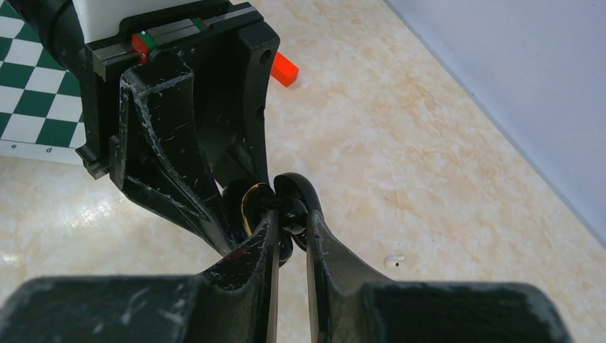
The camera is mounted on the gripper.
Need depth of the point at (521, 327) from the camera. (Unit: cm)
3.0
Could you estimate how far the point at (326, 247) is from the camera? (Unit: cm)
9.6
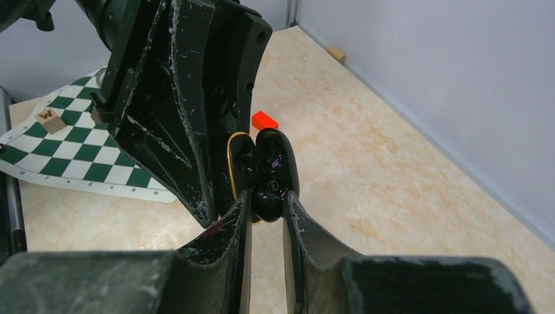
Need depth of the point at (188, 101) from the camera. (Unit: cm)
14.7
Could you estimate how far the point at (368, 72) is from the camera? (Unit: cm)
69.7
